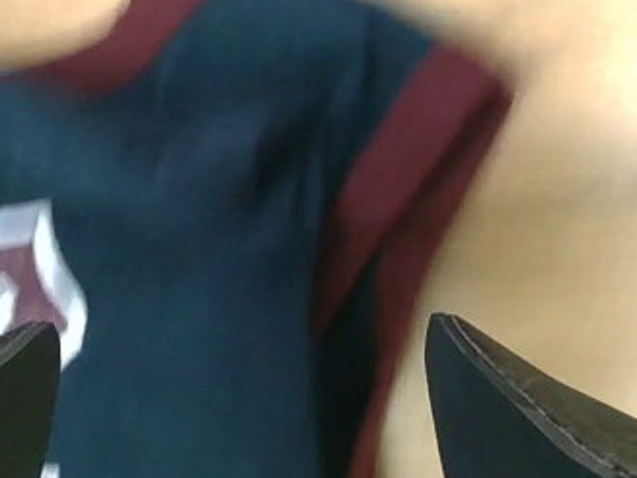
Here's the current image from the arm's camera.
Query: How far back from the lens is the point at (505, 59)?
Result: approximately 7.6 inches
Query: between the point at (293, 313) and the point at (106, 53) which is further from camera
Result: the point at (106, 53)
Query: Work out how far the point at (203, 397) is from the camera's viewpoint.
Result: approximately 7.4 inches
Query: What's the length of the vector from the point at (326, 406) to the point at (410, 153)?
Result: approximately 2.8 inches
Query: Compute the depth of the point at (326, 406) in camera coordinates.
Result: approximately 8.2 inches
